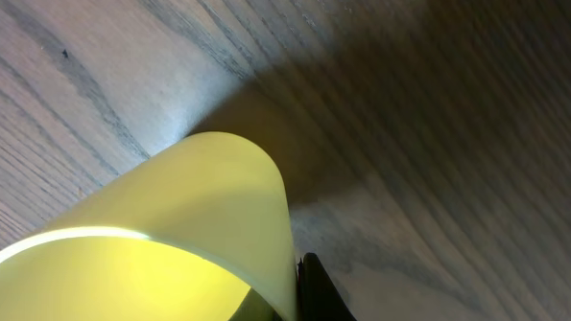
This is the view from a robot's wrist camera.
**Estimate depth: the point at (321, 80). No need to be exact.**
Roughly 12 cm from the viewpoint.

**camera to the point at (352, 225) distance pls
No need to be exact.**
About 15 cm.

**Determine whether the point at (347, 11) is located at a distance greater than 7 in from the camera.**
No.

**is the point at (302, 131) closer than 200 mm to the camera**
Yes.

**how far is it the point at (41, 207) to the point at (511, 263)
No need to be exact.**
approx 24 cm

